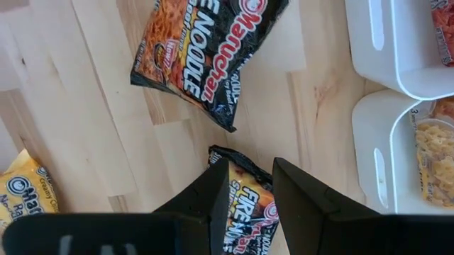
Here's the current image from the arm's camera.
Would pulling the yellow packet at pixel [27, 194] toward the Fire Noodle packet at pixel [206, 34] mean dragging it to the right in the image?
yes
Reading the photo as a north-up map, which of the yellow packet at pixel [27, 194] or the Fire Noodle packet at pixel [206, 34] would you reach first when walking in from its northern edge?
the Fire Noodle packet
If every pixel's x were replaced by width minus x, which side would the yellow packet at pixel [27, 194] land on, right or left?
right
